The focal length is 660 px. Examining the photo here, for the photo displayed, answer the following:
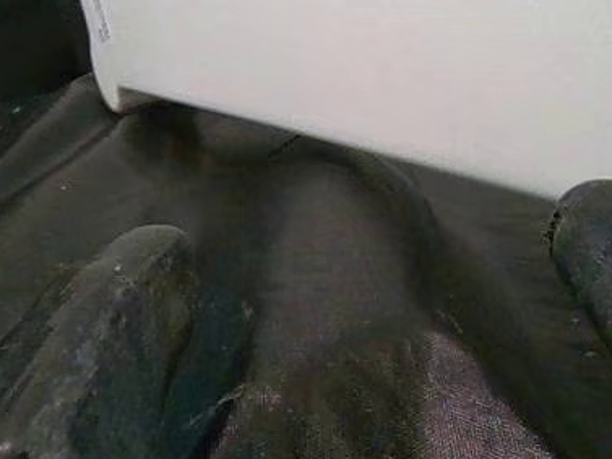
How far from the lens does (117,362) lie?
0.07 m

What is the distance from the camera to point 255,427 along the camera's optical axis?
0.392ft

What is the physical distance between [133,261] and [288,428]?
51 mm

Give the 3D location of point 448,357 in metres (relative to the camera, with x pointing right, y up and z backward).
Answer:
(0.028, -0.024, -0.128)

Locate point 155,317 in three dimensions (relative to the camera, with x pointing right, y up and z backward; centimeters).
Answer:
(-1.9, -1.1, -8.5)

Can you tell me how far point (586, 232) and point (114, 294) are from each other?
0.06 metres

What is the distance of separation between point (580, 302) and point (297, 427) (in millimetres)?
54

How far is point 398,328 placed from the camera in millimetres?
135

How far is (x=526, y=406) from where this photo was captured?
0.11 meters

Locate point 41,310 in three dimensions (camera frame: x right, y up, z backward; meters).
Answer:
(-0.028, -0.009, -0.073)

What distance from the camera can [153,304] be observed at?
0.09 m

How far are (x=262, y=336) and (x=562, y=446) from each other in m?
0.06

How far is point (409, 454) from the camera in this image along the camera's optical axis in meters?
0.12

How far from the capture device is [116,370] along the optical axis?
73 millimetres

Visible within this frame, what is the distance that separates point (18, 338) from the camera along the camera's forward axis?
0.07 metres

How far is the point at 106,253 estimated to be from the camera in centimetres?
8.7
